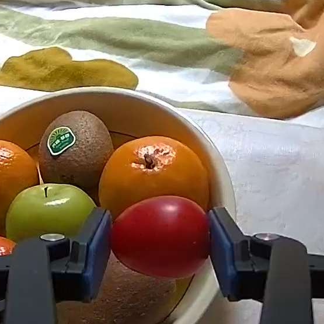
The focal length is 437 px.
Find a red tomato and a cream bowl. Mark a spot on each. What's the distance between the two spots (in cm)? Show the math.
Red tomato: at (160, 236), depth ≈ 12.7 cm
Cream bowl: at (214, 165), depth ≈ 24.5 cm
Gap in the image plane ≈ 3.3 cm
Depth gap = 24.5 - 12.7 = 11.8 cm
Total distance = √(gap in the image plane² + depth gap²) = √(3.3² + 11.8²) = 12.3 cm
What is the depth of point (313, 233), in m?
0.24
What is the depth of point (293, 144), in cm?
28.9
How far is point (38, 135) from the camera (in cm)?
31.0
